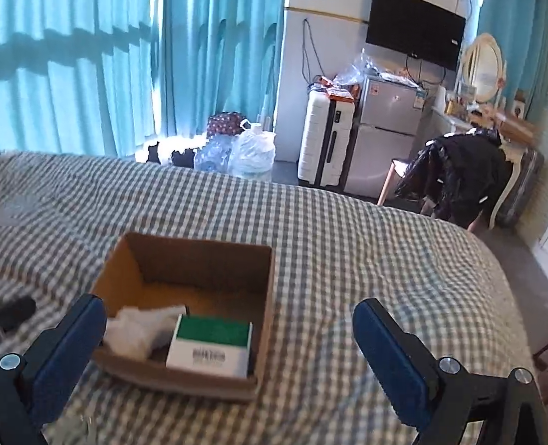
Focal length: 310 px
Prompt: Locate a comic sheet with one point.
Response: I don't see any comic sheet in this image.

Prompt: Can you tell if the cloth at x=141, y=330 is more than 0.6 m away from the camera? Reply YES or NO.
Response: NO

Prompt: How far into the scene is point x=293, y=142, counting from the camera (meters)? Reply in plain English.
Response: The distance from the camera to point x=293, y=142 comes out to 2.278 m.

